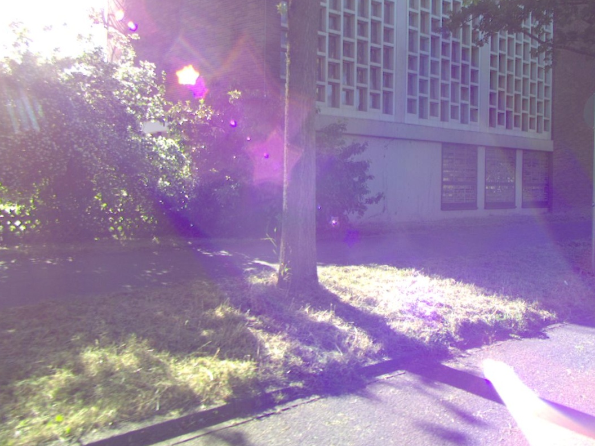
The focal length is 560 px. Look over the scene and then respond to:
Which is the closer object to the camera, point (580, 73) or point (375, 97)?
point (375, 97)

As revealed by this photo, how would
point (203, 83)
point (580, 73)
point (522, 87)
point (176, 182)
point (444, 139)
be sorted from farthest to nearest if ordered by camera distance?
point (580, 73), point (522, 87), point (444, 139), point (203, 83), point (176, 182)

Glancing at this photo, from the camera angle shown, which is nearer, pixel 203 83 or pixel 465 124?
pixel 203 83

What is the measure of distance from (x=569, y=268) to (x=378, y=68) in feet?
32.8

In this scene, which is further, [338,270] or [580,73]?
[580,73]

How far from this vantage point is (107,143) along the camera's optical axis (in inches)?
456

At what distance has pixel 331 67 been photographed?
1637 cm

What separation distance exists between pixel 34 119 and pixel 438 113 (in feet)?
43.6

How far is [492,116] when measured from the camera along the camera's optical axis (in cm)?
2122

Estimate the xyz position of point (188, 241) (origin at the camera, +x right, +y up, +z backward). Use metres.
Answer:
(-2.20, -0.36, -11.41)

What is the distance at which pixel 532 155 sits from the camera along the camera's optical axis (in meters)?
22.8

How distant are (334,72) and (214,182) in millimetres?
5680

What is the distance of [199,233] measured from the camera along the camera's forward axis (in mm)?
13139

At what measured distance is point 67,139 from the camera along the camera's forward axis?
10.0 m

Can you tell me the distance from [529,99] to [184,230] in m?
16.0

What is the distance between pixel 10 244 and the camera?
10872mm

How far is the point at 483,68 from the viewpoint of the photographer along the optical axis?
2035cm

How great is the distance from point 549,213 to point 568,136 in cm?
496

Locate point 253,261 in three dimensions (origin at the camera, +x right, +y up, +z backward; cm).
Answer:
(-74, -62, -944)

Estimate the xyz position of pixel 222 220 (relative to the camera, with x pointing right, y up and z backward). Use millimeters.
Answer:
(-1678, 67, -12586)

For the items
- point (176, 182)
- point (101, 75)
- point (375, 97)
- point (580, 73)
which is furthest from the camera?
point (580, 73)

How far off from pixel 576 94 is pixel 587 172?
136 inches

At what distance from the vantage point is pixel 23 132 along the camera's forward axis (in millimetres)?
9674
